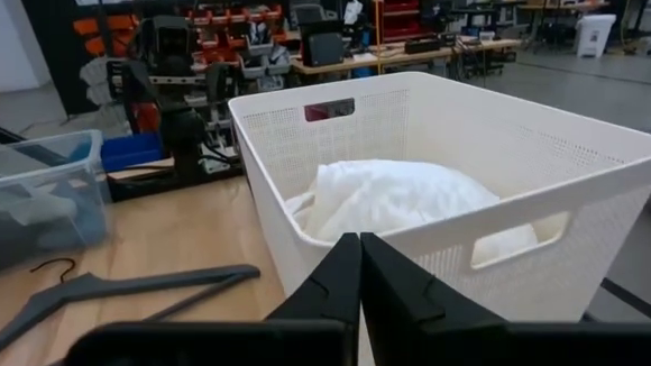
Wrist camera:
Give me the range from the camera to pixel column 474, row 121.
Pixel column 474, row 121 has a depth from the camera of 18.6 inches.
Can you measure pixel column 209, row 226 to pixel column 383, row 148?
Pixel column 383, row 148 lies at a distance from pixel column 209, row 226 of about 12.7 inches.
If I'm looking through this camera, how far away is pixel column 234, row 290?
From the viewpoint of this photo, pixel column 234, row 290 is 18.6 inches away.
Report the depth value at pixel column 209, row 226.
Pixel column 209, row 226 has a depth from the camera of 24.4 inches.
